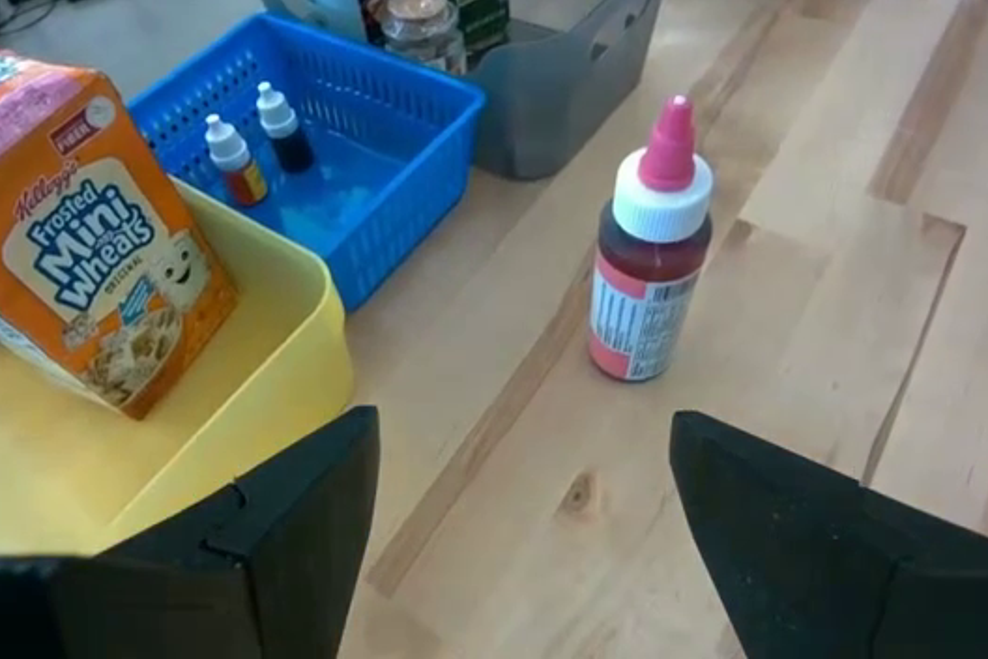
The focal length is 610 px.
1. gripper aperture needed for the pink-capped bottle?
I'd say 33 millimetres.
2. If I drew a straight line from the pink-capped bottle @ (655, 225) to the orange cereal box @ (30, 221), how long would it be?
Roughly 188 millimetres.
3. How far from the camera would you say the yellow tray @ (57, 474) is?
The camera is 248 millimetres from the yellow tray @ (57, 474).
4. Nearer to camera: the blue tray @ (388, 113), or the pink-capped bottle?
Closer: the pink-capped bottle
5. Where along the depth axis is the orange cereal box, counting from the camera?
Roughly 184 millimetres.
